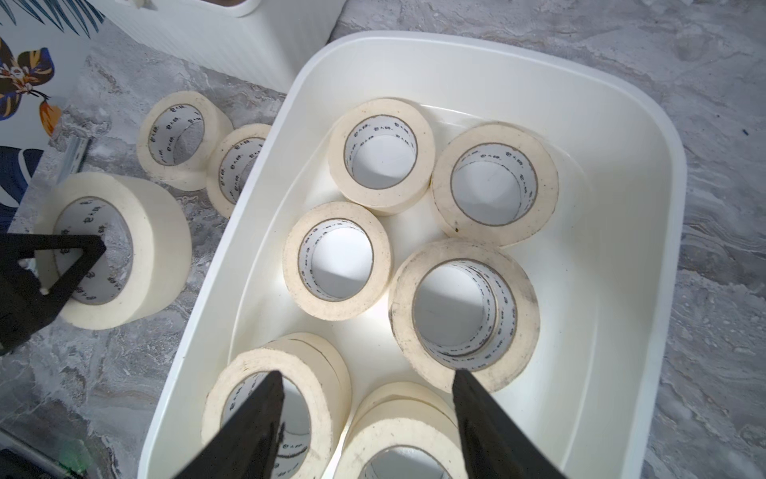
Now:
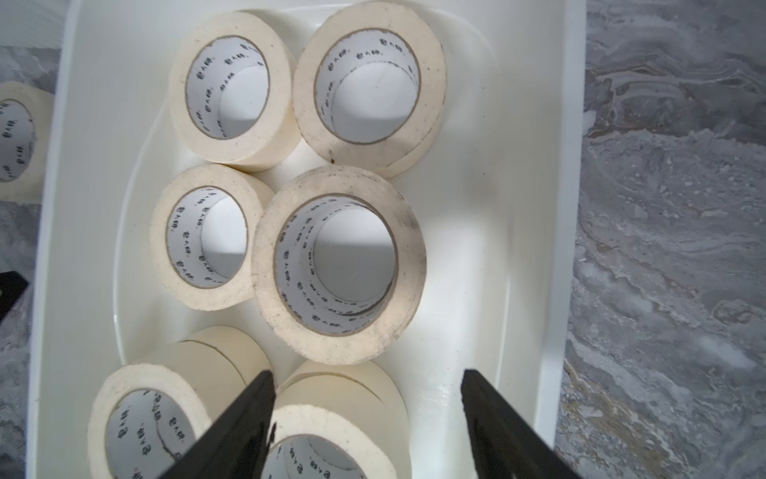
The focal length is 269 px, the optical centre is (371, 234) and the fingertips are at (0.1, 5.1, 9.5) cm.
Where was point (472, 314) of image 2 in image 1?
[541, 382]
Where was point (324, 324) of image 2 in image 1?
[439, 358]
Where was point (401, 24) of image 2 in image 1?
[528, 148]
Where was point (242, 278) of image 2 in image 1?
[360, 300]
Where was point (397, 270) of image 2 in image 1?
[514, 331]
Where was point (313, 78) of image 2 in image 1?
[453, 165]
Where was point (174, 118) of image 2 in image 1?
[328, 160]
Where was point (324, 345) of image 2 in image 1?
[445, 375]
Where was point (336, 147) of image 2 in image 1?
[461, 220]
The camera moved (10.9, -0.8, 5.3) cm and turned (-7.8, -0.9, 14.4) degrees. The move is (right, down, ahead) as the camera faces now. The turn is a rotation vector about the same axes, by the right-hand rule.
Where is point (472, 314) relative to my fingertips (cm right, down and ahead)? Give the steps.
Same point in image 1: (541, 382)
Lens distortion: small
Without the rotation = (541, 382) rotated by (7.8, 0.9, -14.4) degrees = (564, 295)
Disparity in x = 564 - 472 = 92 px
Pixels from centre = 564 - 371 = 193 px
Depth = (focal length * move right - pixels from centre * move ahead) / disparity = (269 * 10.9 - 193 * 5.3) / 92 = (2932.1 - 1022.9) / 92 = 1909.2 / 92 = 20.8 cm
Right of the camera ~ 7.9 cm
Down from the camera ~ 5.8 cm
From the fingertips = (right, down, depth) - fingertips = (7.9, 5.8, 20.8) - (0.1, 5.1, 9.5) = (7.8, 0.7, 11.3) cm
Between the fingers? no
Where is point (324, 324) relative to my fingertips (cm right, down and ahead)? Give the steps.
Same point in image 1: (439, 358)
Lens distortion: small
Without the rotation = (439, 358) rotated by (7.8, 0.9, -14.4) degrees = (463, 297)
Disparity in x = 463 - 324 = 139 px
Pixels from centre = 463 - 371 = 92 px
Depth = (focal length * move right - pixels from centre * move ahead) / disparity = (269 * 10.9 - 92 * 5.3) / 139 = (2932.1 - 487.6) / 139 = 2444.5 / 139 = 17.6 cm
Right of the camera ~ -3.0 cm
Down from the camera ~ 5.5 cm
From the fingertips = (right, down, depth) - fingertips = (-3.0, 5.5, 17.6) - (0.1, 5.1, 9.5) = (-3.1, 0.4, 8.1) cm
Between the fingers? no
